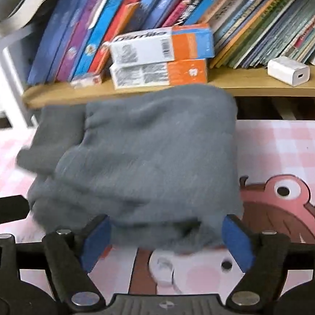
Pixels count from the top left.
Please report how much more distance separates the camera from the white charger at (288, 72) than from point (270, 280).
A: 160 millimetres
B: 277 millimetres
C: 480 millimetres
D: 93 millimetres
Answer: B: 277 millimetres
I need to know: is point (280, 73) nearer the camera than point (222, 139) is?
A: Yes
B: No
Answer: B: No
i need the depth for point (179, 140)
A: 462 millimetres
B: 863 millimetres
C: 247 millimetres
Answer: C: 247 millimetres
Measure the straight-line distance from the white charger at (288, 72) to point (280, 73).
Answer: 17 millimetres.
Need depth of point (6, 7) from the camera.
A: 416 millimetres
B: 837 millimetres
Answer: A: 416 millimetres
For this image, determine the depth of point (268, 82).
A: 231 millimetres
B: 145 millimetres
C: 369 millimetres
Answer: C: 369 millimetres
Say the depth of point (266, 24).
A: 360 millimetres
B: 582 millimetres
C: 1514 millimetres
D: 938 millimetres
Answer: A: 360 millimetres
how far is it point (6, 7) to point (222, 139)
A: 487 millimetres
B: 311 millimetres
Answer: A: 487 millimetres
